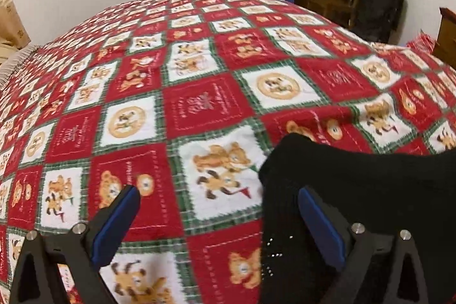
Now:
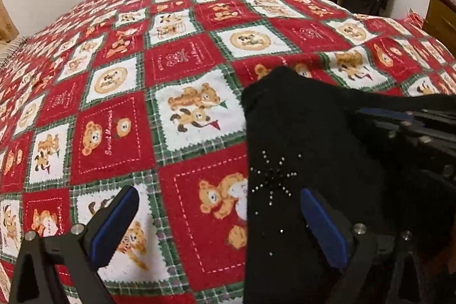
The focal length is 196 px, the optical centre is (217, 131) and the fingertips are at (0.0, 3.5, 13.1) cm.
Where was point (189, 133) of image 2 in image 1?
[218, 201]
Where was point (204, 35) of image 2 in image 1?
[228, 76]
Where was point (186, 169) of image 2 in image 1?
[216, 241]
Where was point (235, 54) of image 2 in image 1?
[263, 104]
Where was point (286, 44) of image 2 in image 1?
[315, 92]
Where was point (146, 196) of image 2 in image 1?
[175, 265]
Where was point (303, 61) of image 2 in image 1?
[335, 116]
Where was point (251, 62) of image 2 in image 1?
[282, 117]
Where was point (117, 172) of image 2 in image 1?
[141, 236]
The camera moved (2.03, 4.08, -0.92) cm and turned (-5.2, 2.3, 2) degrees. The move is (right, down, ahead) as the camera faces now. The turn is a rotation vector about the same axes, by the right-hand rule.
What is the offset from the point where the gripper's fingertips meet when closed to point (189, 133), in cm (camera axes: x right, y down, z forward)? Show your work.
Same point in image 1: (218, 201)
Lens distortion: small
Corrected for the turn = (218, 201) rotated by (5.2, -2.3, -2) degrees = (212, 182)
Parallax in y = 182 − 133 = 49 px
Pixels from centre = 182 − 131 = 51 px
Depth = (focal length × move down − pixels from centre × move ahead) / parallax = (196 × 4.08 − 51 × (-0.92)) / 49 = (799.68 − (-46.92)) / 49 = 846.6 / 49 = 17.3 cm
Right of the camera = (x − centre x) × depth / focal length = (189 − 217) × 17.3 / 196 = -2.5 cm
Down from the camera = (y − centre y) × depth / focal length = (133 − 131) × 17.3 / 196 = 0.2 cm
Offset = (right, down, depth) − fingertips = (-2.5, 0.2, 17.3) − (0.0, 3.5, 13.1) = (-2.5, -3.3, 4.2) cm
Between the fingers? no
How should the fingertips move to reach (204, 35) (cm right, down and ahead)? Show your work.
Same point in image 1: (228, 76)
Lens distortion: too large to triangulate
Depth by eye ≈ 25.8 cm
Right of the camera ≈ -2.0 cm
Down from the camera ≈ -13.8 cm
Offset = (right, down, depth) − fingertips = (-2.0, -13.8, 25.8) − (0.0, 3.5, 13.1) = (-2.0, -17.3, 12.7) cm
Between the fingers? no
